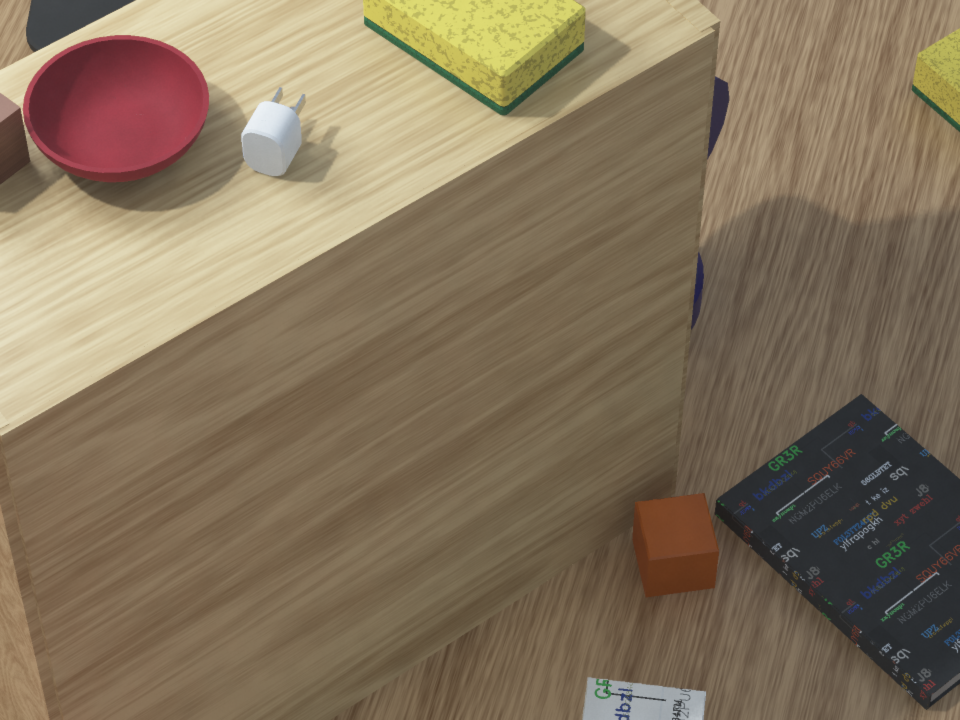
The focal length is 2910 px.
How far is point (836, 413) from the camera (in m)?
1.905
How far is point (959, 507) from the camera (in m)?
1.859
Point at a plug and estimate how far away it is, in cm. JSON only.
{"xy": [272, 136], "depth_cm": 144.7}
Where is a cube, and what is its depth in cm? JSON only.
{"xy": [675, 545], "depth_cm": 180.8}
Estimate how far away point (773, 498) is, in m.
1.863
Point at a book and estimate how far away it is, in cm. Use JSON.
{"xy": [864, 540], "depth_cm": 184.4}
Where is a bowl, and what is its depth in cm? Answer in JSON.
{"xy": [116, 107], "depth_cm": 149.5}
